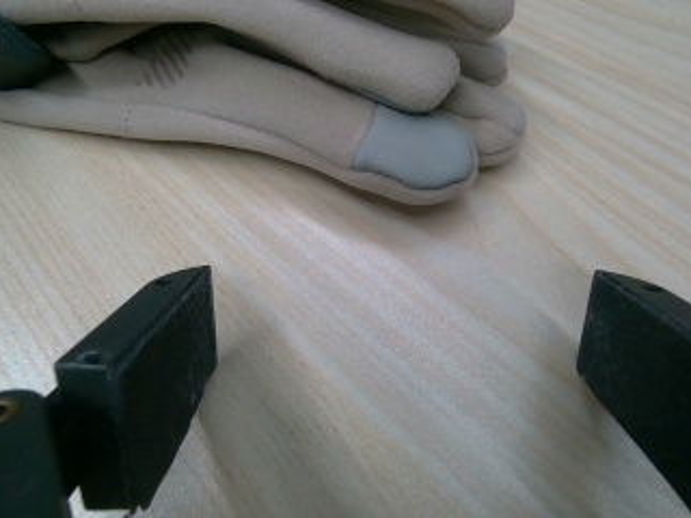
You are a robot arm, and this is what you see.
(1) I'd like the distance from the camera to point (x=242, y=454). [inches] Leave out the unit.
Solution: 3.7
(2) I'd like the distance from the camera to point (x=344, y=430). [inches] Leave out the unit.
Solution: 3.8
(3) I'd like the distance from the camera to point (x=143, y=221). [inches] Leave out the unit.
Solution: 4.8
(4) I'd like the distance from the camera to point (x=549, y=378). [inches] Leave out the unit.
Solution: 4.0
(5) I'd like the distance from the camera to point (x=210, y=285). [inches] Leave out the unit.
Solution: 3.3
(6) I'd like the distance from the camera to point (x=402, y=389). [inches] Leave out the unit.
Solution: 4.0
